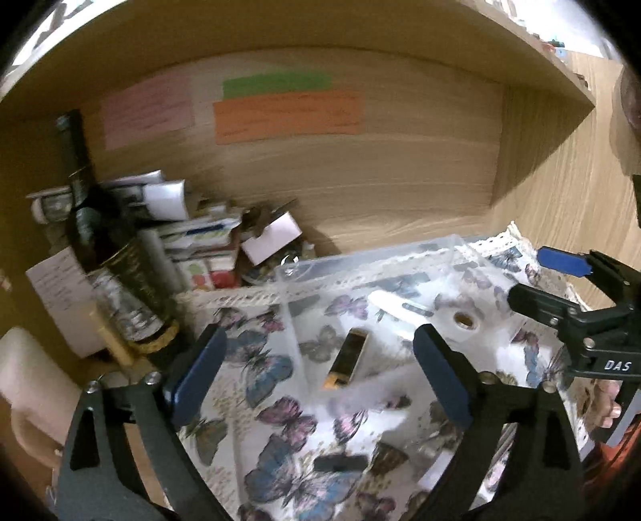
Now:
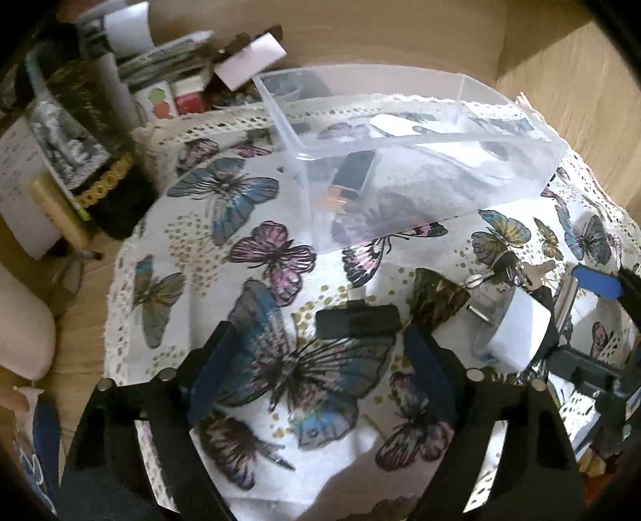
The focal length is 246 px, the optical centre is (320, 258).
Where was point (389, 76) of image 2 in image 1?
[386, 255]
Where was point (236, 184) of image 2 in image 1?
[262, 360]
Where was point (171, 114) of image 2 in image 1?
[207, 285]
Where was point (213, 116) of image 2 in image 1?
[241, 291]
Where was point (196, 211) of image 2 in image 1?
[233, 376]
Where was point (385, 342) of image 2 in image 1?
[355, 475]
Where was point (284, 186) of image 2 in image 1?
[297, 367]
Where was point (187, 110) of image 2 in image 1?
[220, 283]
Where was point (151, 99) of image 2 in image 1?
[190, 270]
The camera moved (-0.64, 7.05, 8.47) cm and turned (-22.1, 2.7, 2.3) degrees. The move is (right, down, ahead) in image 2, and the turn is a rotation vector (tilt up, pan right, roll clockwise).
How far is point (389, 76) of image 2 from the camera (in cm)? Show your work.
In image 1: (386, 255)
Lens distortion: too large to triangulate
Depth by eye ≈ 20.2 cm
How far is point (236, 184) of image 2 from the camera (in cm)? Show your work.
In image 1: (262, 360)
Lens distortion: too large to triangulate
Depth by eye ≈ 18.0 cm
